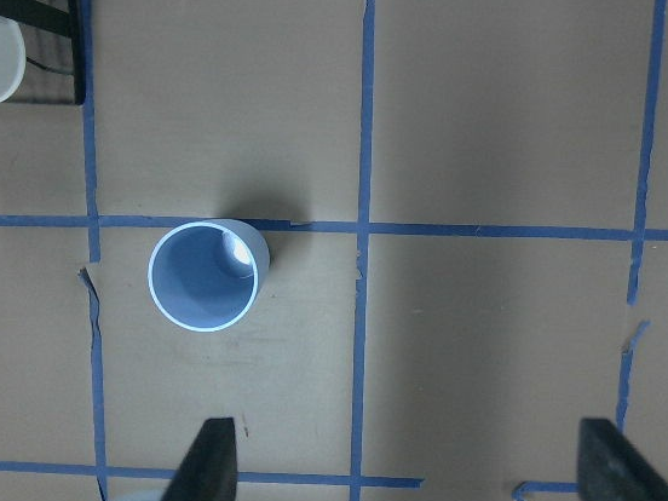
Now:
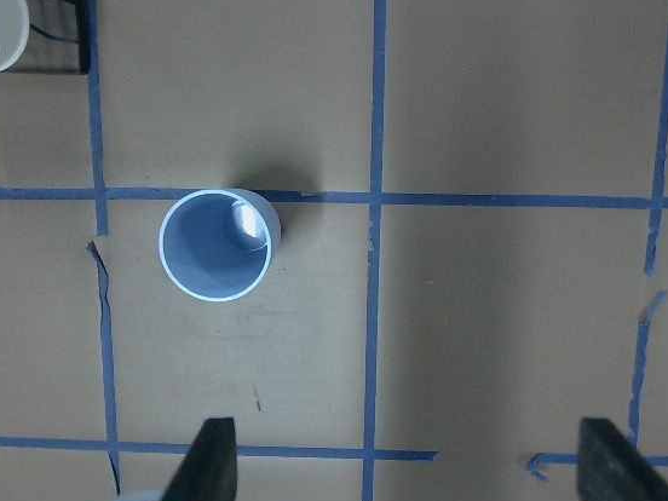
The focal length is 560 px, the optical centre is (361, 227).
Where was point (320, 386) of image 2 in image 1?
[307, 413]
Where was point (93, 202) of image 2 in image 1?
[86, 230]
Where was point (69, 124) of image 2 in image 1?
[64, 153]
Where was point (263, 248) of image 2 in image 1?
[250, 278]
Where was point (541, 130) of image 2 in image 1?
[525, 163]
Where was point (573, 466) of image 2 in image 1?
[558, 493]
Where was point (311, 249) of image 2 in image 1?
[300, 278]
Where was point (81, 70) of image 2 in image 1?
[76, 101]
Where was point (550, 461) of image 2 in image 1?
[535, 489]
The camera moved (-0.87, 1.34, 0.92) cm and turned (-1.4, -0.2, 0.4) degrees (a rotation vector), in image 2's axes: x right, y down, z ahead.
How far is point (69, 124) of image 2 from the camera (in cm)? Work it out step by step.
Match in image 1: (64, 153)
Lens distortion: small
Corrected for the turn = (64, 153) rotated by (1.4, 0.2, -0.4) degrees = (65, 141)
Parallax in y = 141 − 124 = 17 px
Pixels from centre = 141 − 227 = -86 px
Depth = (focal length × move down − pixels from centre × move ahead) ÷ parallax = (560 × 1.34 − (-86) × 0.92) ÷ 17 = (750.4 − (-79.12)) ÷ 17 = 829.52 ÷ 17 = 48.8 cm
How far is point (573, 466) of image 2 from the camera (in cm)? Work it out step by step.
Match in image 1: (558, 493)
Lens distortion: small
Corrected for the turn = (558, 493) rotated by (1.4, 0.2, -0.4) degrees = (560, 475)
Parallax in x = 560 − 573 = -13 px
Pixels from centre = 560 − 361 = 199 px
Depth = (focal length × move right − pixels from centre × move ahead) ÷ parallax = (560 × (-0.87) − 199 × 0.92) ÷ (-13) = (-487.2 − 183.08) ÷ (-13) = -670.28 ÷ (-13) = 51.6 cm
